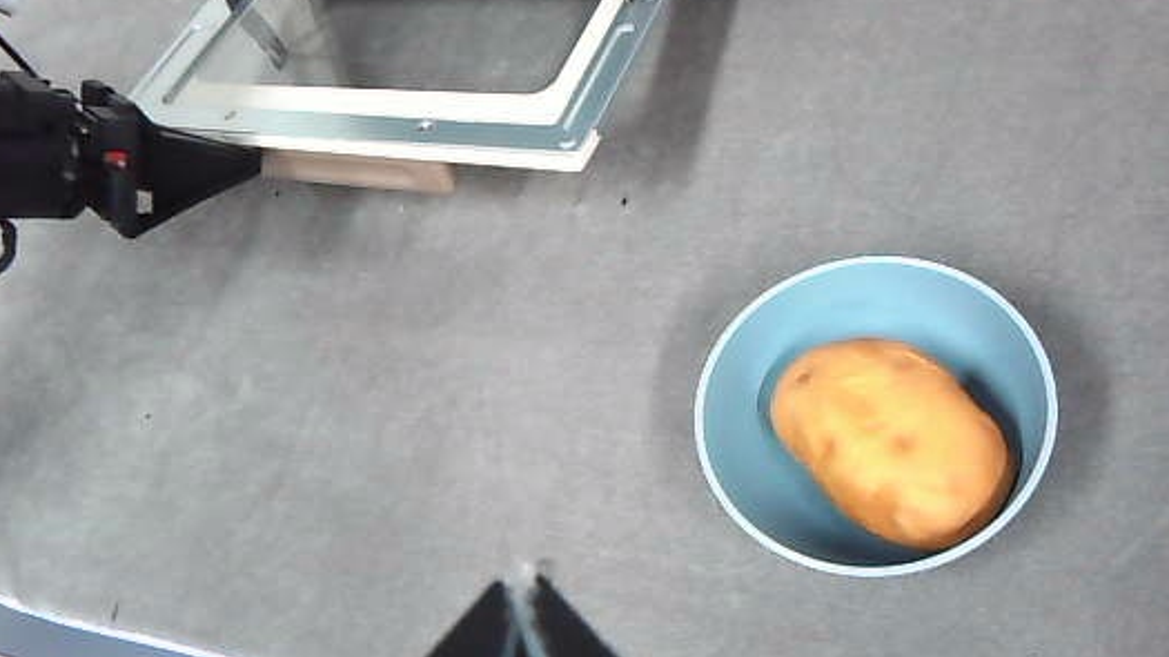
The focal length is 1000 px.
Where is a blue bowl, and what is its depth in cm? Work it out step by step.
Pixel: (902, 299)
Edge pixels: (876, 257), (876, 575)
Span in pixels = 575 - 257 = 318 px
Real span ~ 11.8 cm
Distance from the camera = focal length * real span / span in pixels = 1000 * 11.8 / 318 = 37.1 cm
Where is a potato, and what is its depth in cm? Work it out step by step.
Pixel: (878, 422)
Edge pixels: (812, 350), (976, 529)
Span in pixels = sqrt((976 - 812)**2 + (529 - 350)**2) = 243 px
Real span ~ 8.6 cm
Distance from the camera = focal length * real span / span in pixels = 1000 * 8.6 / 243 = 35.4 cm
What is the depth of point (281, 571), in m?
0.489
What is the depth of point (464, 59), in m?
0.570
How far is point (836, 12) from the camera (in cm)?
48.9
